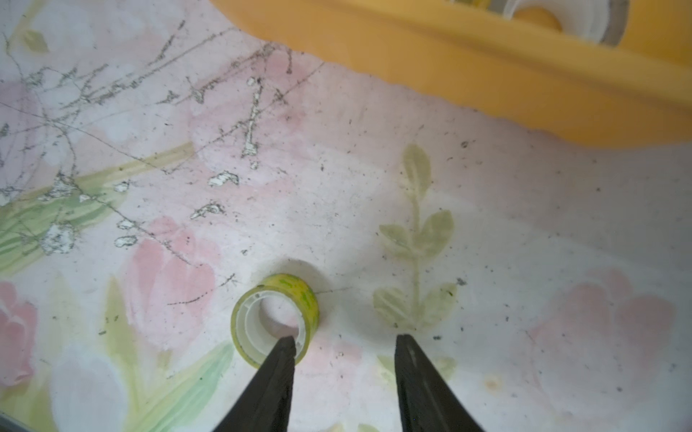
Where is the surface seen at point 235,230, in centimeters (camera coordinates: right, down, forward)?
(-5.8, 0.9, 13.4)

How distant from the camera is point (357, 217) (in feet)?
0.407

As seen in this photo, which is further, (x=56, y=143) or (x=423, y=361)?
(x=56, y=143)

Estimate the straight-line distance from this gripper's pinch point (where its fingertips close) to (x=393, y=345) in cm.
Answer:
4.1

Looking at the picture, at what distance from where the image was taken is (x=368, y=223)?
0.123 meters

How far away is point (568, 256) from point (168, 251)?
0.206m

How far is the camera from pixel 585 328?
0.111m

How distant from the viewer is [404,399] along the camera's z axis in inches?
3.40

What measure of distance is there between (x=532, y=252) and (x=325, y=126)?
0.373 feet

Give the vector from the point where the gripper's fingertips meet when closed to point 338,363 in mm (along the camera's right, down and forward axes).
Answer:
(-2, 24, 34)

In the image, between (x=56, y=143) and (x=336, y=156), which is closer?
(x=336, y=156)

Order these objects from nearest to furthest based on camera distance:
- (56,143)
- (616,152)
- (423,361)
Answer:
(423,361) < (616,152) < (56,143)

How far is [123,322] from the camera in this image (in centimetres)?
14.7

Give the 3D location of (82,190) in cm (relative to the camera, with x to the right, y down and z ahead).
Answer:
(-15.7, -1.2, 14.7)

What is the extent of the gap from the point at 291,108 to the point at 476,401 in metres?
0.166

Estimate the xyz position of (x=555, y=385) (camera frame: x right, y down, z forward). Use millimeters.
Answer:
(101, 76, 114)

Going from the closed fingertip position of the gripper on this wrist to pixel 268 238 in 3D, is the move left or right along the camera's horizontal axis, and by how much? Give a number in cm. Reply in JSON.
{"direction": "left", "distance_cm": 4.0}

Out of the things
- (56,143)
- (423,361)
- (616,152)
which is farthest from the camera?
(56,143)

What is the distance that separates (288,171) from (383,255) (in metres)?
0.064

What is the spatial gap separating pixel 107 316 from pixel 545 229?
246mm

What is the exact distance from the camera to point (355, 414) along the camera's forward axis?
0.129 meters

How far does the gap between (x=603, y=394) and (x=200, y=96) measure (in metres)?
0.242

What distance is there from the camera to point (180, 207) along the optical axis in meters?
0.138

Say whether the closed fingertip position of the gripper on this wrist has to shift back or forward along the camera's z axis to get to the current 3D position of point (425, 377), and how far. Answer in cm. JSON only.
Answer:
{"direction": "back", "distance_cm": 2.4}

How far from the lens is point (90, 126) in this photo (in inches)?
5.68

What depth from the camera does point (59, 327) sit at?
0.508 ft
